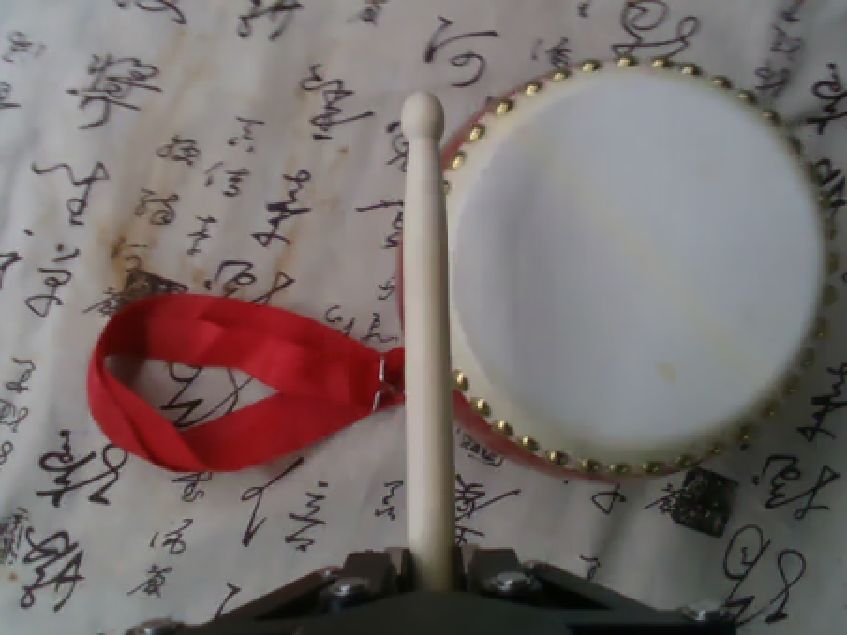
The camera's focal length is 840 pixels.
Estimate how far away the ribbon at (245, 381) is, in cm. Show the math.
Actual span ≈ 8.1 cm
Edge pixels: (241, 468), (249, 303)
Span in pixels = √((249 − 241)² + (468 − 303)²) = 165 px
Distance from the camera = focal length × actual span / span in pixels = 840 × 8.1 / 165 = 41.2 cm
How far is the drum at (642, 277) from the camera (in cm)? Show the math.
Actual span ≈ 16.4 cm
Edge pixels: (632, 58), (652, 475)
Span in pixels = √((652 − 632)² + (475 − 58)²) = 417 px
Distance from the camera = focal length × actual span / span in pixels = 840 × 16.4 / 417 = 33.0 cm
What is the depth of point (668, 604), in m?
0.433
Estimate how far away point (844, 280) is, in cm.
44.4
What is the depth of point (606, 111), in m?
0.326
